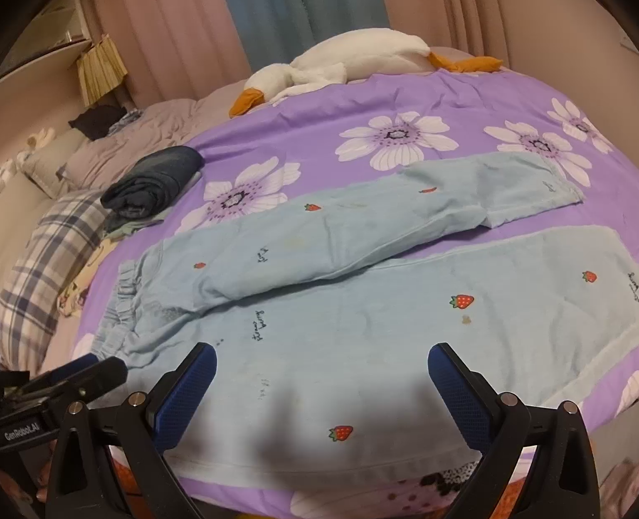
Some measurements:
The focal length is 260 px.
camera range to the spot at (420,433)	13.2 cm.
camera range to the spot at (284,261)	23.4 cm.
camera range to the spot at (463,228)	21.9 cm.
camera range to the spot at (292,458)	14.1 cm.
